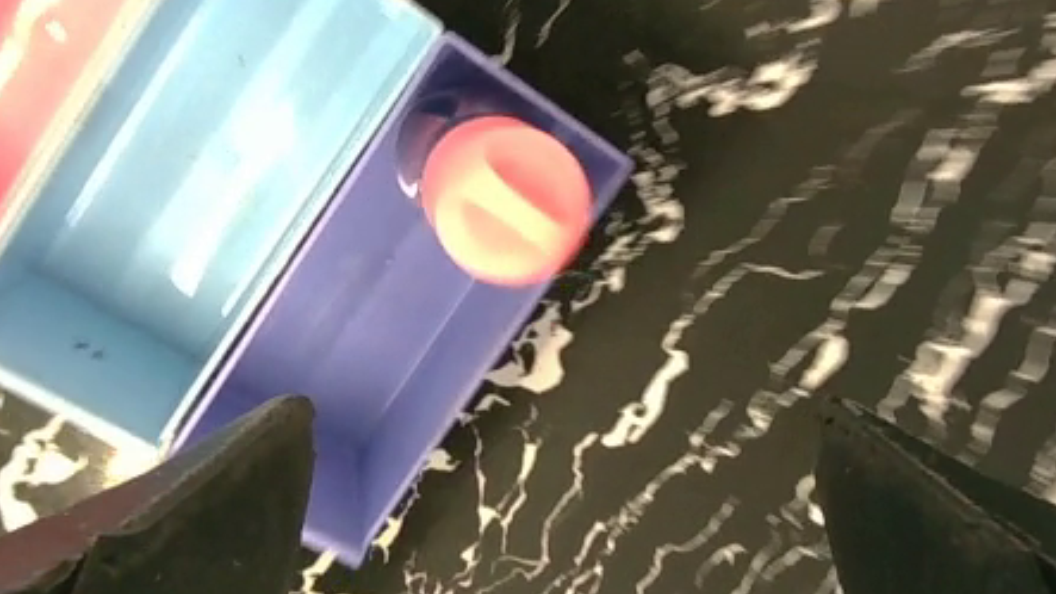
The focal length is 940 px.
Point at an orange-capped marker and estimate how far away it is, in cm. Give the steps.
Pixel: (504, 189)
Endpoints: (443, 138), (566, 261)
Apparent size = sqrt((566 - 443)^2 + (261 - 138)^2) = 174 px
Real size ≈ 4.5 cm
Depth = focal length * real size / apparent size = 940 * 4.5 / 174 = 24.3 cm
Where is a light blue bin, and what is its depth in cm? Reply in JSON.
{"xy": [277, 51], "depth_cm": 34.1}
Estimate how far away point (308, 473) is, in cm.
14.8
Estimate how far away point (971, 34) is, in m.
0.394
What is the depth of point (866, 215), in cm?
40.6
